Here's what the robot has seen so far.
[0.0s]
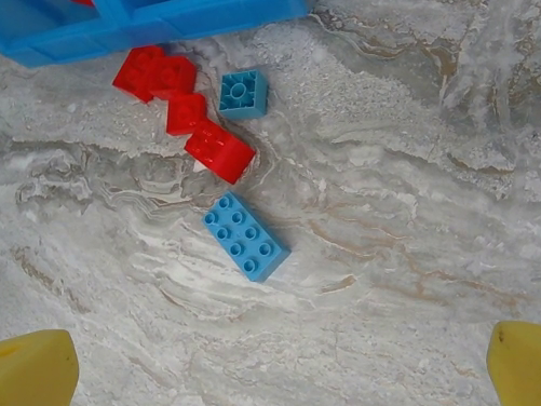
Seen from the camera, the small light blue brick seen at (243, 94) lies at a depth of 12.7 inches.
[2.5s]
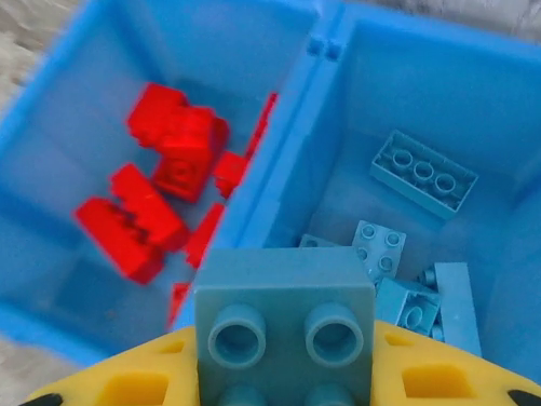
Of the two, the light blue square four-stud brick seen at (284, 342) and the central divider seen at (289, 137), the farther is the central divider.
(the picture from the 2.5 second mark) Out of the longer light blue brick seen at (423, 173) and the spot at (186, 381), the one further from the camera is the longer light blue brick seen at (423, 173).
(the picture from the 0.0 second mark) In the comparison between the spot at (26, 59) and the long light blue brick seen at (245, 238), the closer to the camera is the long light blue brick seen at (245, 238).
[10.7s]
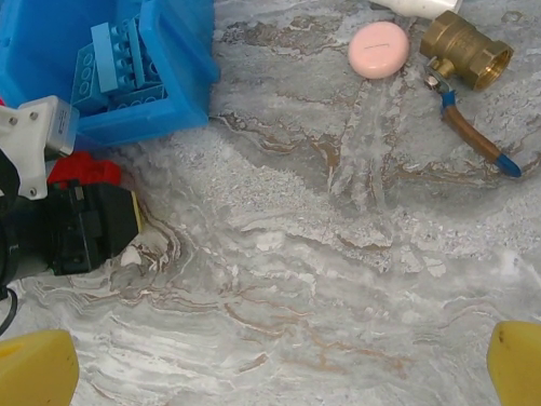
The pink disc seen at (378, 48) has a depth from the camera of 13.1 inches.
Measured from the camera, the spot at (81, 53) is 16.4 inches away.
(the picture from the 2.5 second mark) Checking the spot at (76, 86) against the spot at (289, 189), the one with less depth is the spot at (289, 189).
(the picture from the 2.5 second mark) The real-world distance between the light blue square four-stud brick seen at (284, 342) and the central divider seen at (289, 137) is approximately 5.7 inches.
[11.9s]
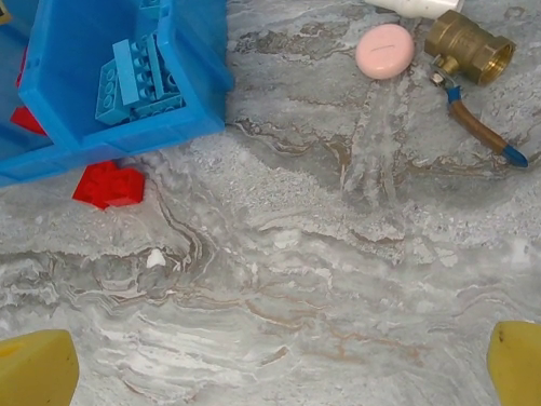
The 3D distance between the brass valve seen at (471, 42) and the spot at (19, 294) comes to 19.6 inches.
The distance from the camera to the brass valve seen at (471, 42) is 11.8 inches.
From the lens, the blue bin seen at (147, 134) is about 15.1 inches away.
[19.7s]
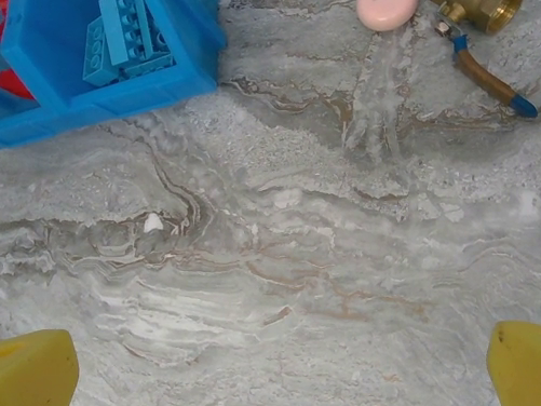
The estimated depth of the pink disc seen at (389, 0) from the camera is 12.8 inches.
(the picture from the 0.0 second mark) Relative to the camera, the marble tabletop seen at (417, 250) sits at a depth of 10.7 inches.
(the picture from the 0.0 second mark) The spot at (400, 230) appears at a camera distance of 11.0 inches.
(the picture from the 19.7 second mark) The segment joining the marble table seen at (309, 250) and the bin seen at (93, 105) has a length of 9.3 inches.
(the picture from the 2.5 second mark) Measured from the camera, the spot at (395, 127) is 11.6 inches away.
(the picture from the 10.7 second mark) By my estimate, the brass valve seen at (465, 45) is 11.5 inches from the camera.
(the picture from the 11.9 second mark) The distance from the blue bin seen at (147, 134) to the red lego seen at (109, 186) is 3.1 inches.
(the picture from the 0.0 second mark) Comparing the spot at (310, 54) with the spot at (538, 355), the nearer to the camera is the spot at (538, 355).
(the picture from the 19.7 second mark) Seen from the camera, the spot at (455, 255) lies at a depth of 11.1 inches.
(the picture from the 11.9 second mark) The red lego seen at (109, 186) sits 16.7 inches from the camera.
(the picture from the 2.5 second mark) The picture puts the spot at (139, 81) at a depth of 12.3 inches.
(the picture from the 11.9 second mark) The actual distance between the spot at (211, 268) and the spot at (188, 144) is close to 5.2 inches.
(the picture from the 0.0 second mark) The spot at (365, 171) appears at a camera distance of 11.6 inches.
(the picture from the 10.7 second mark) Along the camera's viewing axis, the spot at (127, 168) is 16.3 inches out.
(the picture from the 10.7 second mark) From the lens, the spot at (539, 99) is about 11.7 inches away.
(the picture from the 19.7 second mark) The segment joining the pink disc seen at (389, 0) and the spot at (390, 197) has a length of 6.2 inches.
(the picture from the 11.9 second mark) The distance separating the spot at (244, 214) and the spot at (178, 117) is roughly 4.0 inches.
